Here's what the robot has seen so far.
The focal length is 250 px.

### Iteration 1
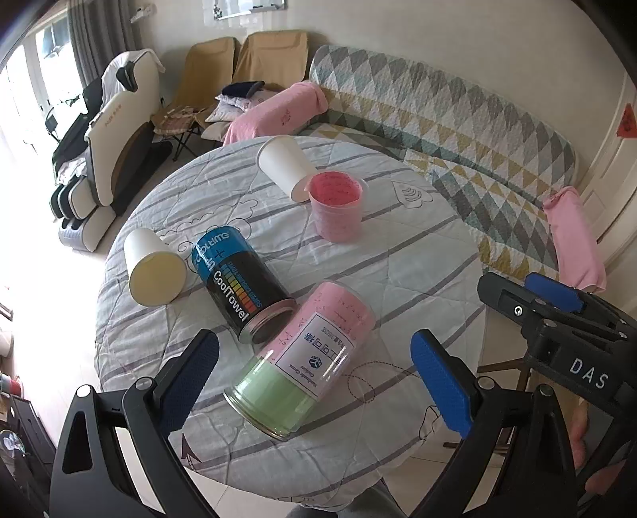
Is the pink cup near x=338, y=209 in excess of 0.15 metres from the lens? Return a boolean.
true
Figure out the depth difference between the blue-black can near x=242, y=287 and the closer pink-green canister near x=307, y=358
approx. 0.035 metres
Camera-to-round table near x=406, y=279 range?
approx. 0.272 metres

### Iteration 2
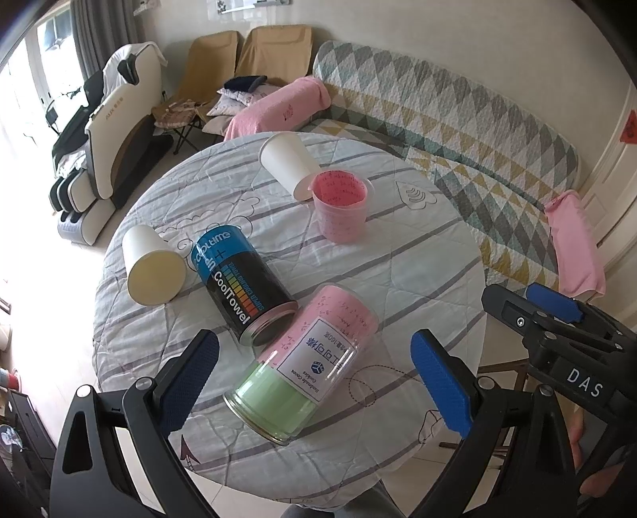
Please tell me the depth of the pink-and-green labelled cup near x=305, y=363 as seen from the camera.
approx. 0.163 metres
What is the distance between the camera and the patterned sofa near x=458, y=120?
approx. 0.875 metres
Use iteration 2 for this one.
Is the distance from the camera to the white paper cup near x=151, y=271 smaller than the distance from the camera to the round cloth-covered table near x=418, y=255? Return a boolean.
true
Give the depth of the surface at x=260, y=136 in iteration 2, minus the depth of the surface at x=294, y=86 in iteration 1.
-0.586 metres
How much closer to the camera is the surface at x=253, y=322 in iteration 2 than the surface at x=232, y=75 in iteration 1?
1.062 metres
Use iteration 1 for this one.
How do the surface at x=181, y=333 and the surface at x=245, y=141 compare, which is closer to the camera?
the surface at x=181, y=333
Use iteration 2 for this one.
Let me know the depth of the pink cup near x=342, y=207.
approx. 0.243 metres
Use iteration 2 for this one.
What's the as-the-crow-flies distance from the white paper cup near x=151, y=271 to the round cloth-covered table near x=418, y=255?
approx. 0.307 metres
